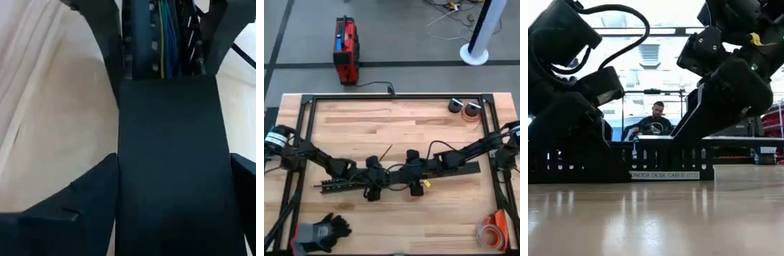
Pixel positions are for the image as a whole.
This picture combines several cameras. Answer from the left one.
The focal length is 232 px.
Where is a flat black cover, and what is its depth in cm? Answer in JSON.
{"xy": [171, 143], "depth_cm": 9.6}
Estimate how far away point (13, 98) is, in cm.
16.1
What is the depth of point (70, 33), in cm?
19.3
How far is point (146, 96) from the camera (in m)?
0.11
